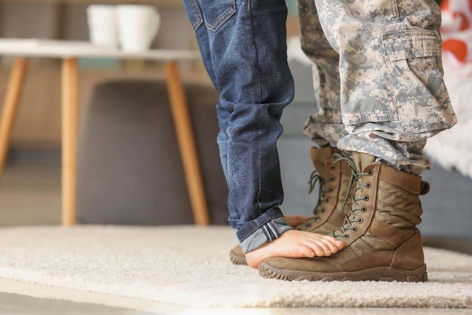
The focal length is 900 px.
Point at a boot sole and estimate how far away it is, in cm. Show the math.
Location: (347, 275)
Endpoints: (259, 274), (426, 275)
Size in pixels = √((426 − 259)² + (275 − 274)²) = 167 px
Physical size ≈ 27.1 cm
Distance from the camera = focal length × physical size / size in pixels = 900 × 27.1 / 167 = 146.0 cm
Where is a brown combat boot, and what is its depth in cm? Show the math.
Location: (369, 232)
Endpoints: (280, 278), (427, 184)
Size in pixels = √((427 − 280)² + (278 − 184)²) = 174 px
Physical size ≈ 28.6 cm
Distance from the camera = focal length × physical size / size in pixels = 900 × 28.6 / 174 = 147.9 cm
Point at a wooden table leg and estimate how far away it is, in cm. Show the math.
Location: (69, 140)
Endpoints: (69, 225), (70, 58)
Size in pixels = √((70 − 69)² + (225 − 58)²) = 167 px
Physical size ≈ 41.6 cm
Distance from the camera = focal length × physical size / size in pixels = 900 × 41.6 / 167 = 224.2 cm
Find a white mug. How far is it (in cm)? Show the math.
Location: (137, 26)
Endpoints: (133, 51), (141, 5)
Size in pixels = √((141 − 133)² + (51 − 5)²) = 47 px
Physical size ≈ 12.1 cm
Distance from the camera = focal length × physical size / size in pixels = 900 × 12.1 / 47 = 231.7 cm
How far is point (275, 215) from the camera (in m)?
1.491
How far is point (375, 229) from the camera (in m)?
1.464
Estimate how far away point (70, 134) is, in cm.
223.6
